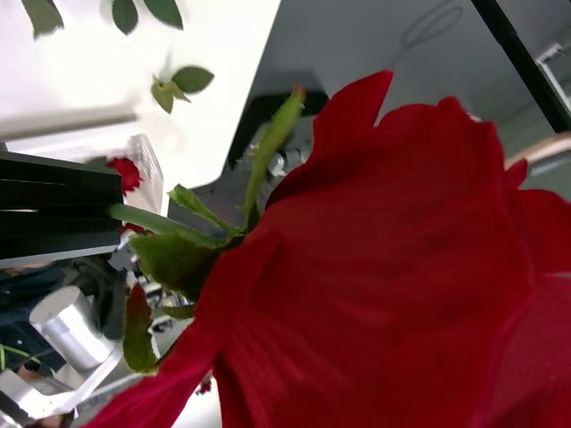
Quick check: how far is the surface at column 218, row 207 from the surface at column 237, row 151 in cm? 166 cm.
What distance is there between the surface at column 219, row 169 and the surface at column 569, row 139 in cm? 92 cm.
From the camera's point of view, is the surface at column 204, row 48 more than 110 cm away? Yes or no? No.
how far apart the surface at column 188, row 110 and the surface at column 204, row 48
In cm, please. 16 cm.
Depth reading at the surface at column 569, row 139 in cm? 88 cm.
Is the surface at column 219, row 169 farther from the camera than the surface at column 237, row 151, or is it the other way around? The surface at column 237, row 151.
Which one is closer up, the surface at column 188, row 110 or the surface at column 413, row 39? The surface at column 188, row 110.
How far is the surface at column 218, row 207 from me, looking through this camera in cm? 401 cm.
